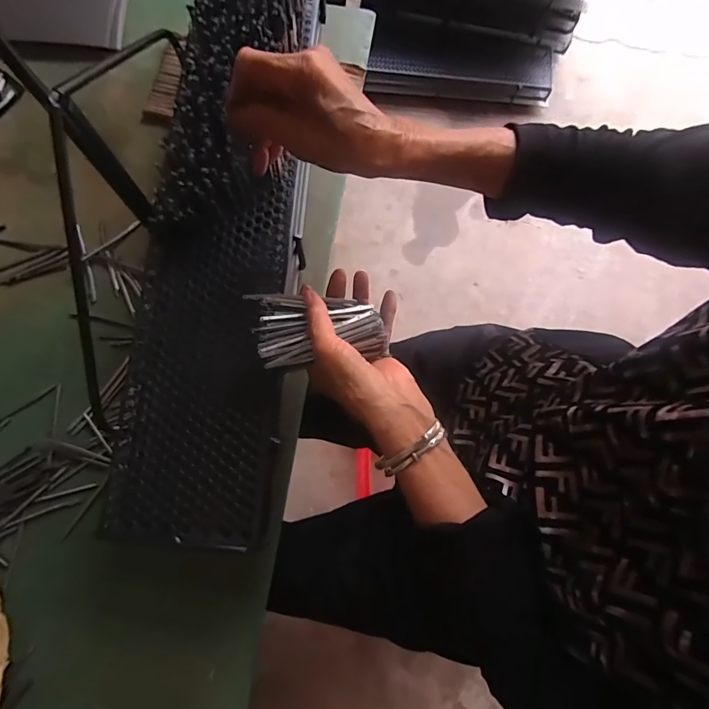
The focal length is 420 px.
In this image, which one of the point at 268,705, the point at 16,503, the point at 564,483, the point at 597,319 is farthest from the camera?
the point at 597,319

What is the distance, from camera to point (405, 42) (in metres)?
1.381

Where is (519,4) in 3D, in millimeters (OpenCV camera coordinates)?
(443, -947, 1207)

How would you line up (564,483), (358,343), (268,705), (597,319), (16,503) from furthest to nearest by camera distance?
(597,319) > (268,705) > (16,503) > (358,343) > (564,483)

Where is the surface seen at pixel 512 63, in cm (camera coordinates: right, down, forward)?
(47.1, -87.5, 133.2)

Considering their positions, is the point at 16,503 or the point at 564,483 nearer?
the point at 564,483

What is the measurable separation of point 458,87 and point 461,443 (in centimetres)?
117.4

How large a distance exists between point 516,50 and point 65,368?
1.476m

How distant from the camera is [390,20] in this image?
1.325 meters

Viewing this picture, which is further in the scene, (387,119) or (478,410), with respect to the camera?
(478,410)

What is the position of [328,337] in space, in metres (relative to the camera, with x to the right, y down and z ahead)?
(-0.022, -0.013, 0.343)

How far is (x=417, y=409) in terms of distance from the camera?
32.2 centimetres

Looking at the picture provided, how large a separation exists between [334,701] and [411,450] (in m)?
0.906

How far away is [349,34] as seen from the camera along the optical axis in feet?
1.866

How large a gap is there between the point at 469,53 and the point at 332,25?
1.000 metres

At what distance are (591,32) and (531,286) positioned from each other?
1.027 m

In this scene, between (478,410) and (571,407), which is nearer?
(571,407)

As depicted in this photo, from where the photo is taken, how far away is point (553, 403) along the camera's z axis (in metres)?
0.332

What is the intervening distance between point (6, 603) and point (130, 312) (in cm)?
32.5

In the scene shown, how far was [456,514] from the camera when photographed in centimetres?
30.9

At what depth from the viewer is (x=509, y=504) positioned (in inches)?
12.80

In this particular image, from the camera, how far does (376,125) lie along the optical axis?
319 millimetres

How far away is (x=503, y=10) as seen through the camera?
1235 mm
